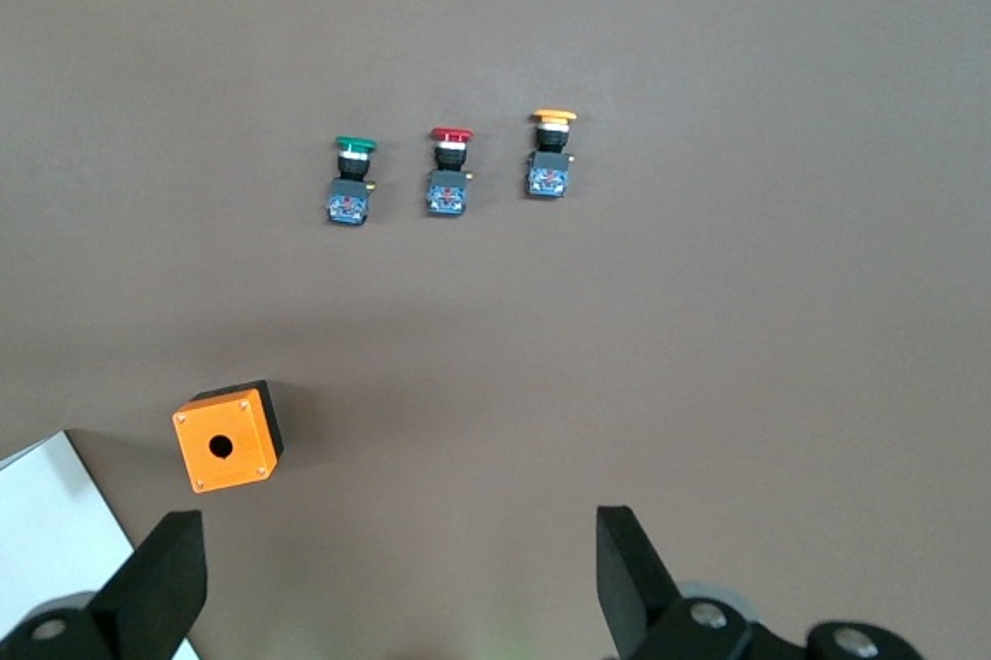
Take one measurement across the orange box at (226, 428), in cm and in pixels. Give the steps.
Real span ~ 8.8 cm
Opposite edges: (216, 391), (242, 483)
Span in the image = sqrt((242 - 216)**2 + (483 - 391)**2) = 96 px
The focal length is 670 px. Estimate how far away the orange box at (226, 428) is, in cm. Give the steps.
Distance = focal length * real span / span in the image = 670 * 8.8 / 96 = 61.4 cm
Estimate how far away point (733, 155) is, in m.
0.630
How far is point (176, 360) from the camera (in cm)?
65.3
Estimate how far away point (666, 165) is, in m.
0.631
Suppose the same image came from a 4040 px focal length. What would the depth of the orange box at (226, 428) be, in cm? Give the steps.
Distance = focal length * real span / span in the image = 4040 * 8.8 / 96 = 370.3 cm
